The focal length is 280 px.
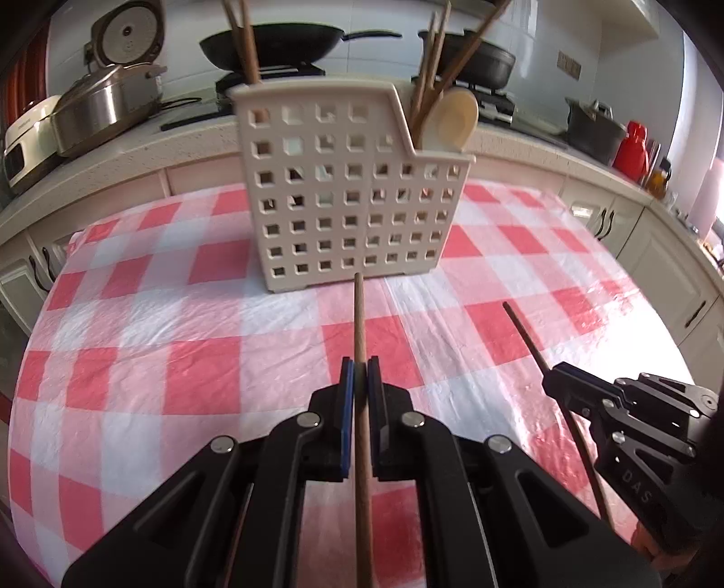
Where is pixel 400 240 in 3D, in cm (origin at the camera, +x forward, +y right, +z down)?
(20.2, 2.9, -4.2)

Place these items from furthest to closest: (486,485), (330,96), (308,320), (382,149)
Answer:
(308,320), (382,149), (330,96), (486,485)

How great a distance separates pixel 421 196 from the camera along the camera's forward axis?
0.590ft

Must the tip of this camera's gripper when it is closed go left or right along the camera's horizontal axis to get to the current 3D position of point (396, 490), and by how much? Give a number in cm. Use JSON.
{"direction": "right", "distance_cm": 1.9}

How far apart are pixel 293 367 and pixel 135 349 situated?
13.0cm

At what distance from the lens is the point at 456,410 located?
0.513 feet

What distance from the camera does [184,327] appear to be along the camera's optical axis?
0.180 metres

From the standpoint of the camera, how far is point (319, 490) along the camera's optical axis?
0.393ft

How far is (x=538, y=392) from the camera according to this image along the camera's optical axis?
16.5 centimetres

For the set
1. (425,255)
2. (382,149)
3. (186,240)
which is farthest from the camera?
(186,240)

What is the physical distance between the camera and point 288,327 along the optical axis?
0.190m

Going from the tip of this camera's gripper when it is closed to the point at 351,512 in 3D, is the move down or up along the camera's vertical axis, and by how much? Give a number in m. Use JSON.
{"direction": "down", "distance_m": 0.075}

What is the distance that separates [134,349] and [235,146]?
25.8 cm

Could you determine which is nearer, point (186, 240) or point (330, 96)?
point (330, 96)

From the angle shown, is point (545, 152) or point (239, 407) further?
point (545, 152)

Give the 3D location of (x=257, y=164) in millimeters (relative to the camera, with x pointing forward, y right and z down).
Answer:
(132, -56, -72)

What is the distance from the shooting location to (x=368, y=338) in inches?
7.44

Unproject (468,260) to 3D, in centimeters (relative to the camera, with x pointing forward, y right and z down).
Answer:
(25.9, 10.5, -3.7)

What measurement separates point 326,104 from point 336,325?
14.1cm

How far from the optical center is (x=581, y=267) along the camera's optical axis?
10.98 inches

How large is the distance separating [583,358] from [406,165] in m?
0.219

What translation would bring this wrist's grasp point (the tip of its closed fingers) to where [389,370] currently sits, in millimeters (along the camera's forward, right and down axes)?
(43, 19, 12)

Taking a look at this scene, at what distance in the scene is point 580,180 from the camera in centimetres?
45.2

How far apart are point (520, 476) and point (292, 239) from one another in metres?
0.173

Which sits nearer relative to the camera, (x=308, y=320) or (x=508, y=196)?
(x=308, y=320)

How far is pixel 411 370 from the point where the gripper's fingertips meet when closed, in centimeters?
5.6

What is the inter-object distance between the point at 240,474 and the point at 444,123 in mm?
217
